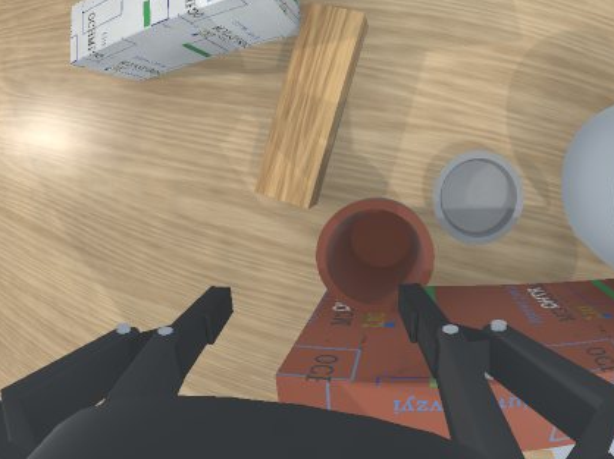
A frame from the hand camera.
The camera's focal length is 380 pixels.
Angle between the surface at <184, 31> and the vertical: 0 degrees
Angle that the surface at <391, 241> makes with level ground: 0 degrees
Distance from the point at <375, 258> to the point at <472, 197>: 7 cm
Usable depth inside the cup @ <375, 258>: 4 cm
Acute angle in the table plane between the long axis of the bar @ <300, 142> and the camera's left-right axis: 75 degrees
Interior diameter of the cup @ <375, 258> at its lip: 5 cm
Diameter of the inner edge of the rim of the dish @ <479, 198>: 4 cm
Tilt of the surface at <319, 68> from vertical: 90 degrees
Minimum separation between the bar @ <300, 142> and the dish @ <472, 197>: 6 cm
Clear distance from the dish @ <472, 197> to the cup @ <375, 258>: 1 cm
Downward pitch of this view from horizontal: 72 degrees
